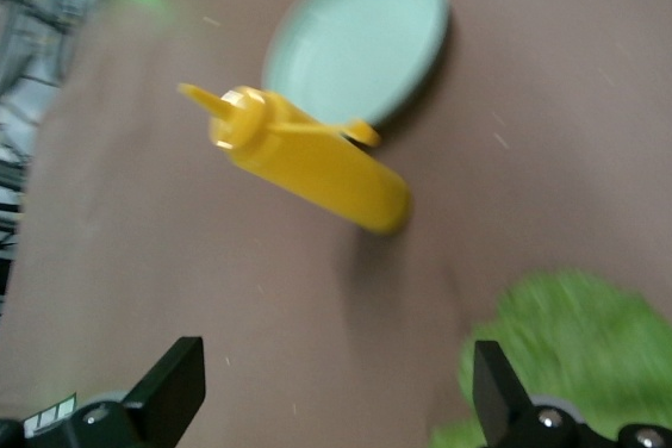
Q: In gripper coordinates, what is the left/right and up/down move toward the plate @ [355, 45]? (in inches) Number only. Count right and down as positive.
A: -0.1, -6.1
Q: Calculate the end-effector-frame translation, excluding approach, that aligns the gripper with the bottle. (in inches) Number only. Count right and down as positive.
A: -1.7, -2.9
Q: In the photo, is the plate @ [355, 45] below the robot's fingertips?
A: no
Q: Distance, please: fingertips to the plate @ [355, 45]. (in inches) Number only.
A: 13.2
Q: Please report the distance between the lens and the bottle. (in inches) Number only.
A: 9.5
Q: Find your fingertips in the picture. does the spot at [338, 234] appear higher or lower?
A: higher
